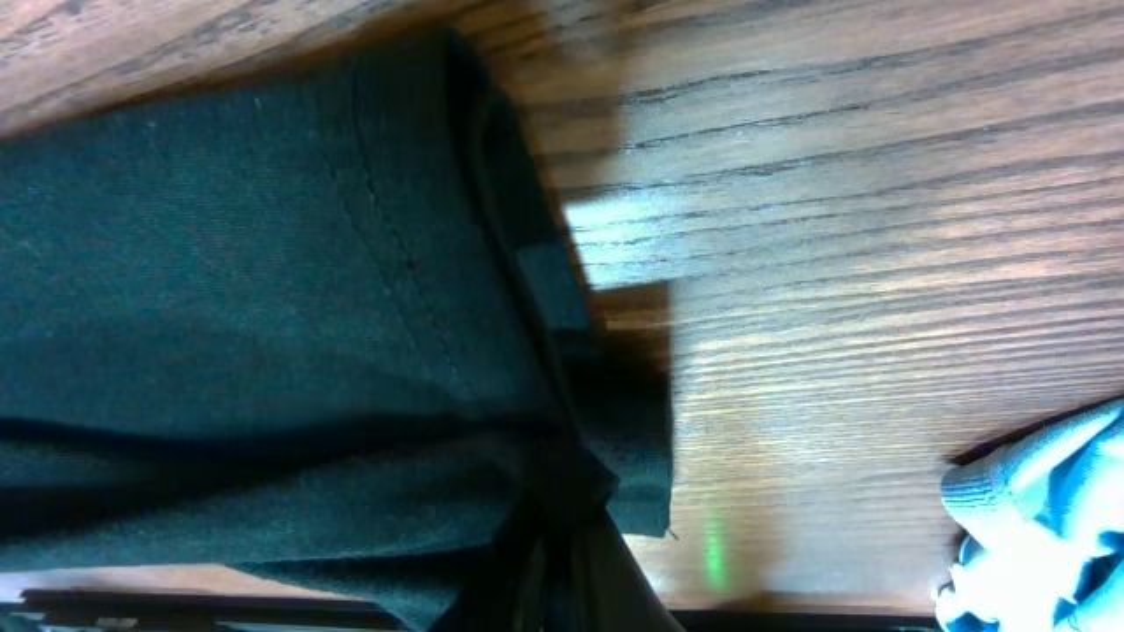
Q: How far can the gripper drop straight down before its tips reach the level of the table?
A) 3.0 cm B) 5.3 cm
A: B) 5.3 cm
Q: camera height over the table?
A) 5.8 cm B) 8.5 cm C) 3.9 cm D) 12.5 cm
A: B) 8.5 cm
